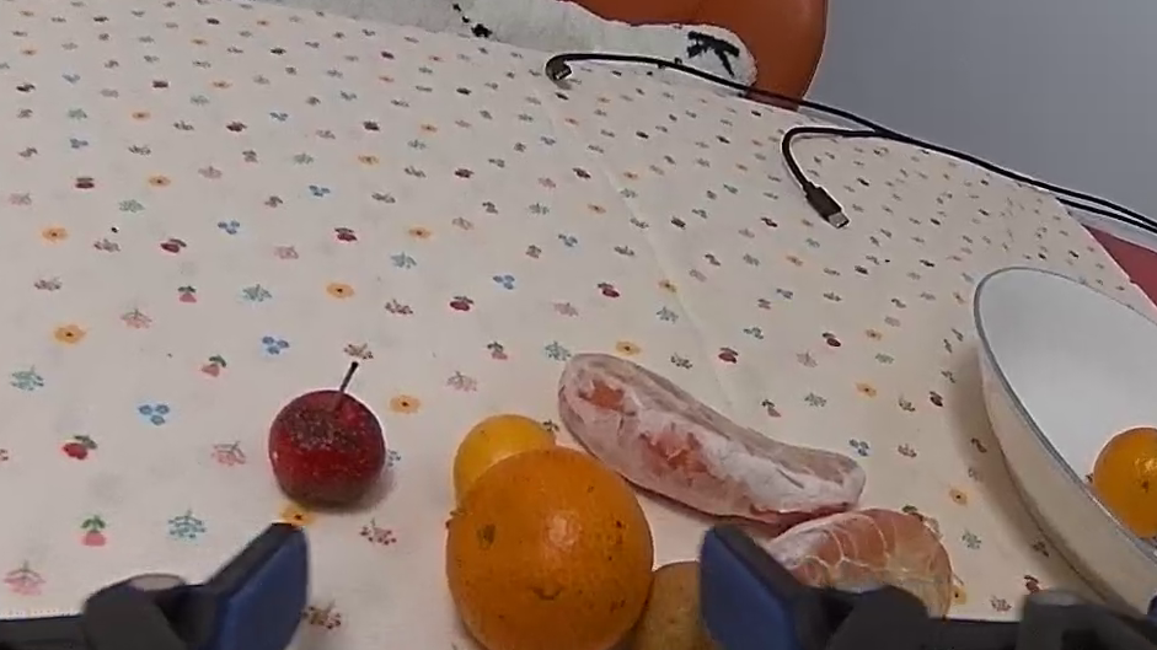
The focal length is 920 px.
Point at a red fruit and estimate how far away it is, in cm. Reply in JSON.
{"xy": [330, 449], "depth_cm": 19.0}
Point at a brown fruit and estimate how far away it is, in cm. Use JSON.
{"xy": [671, 638], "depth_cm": 17.4}
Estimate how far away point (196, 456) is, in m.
0.197
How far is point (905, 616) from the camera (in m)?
0.092
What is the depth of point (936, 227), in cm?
46.0
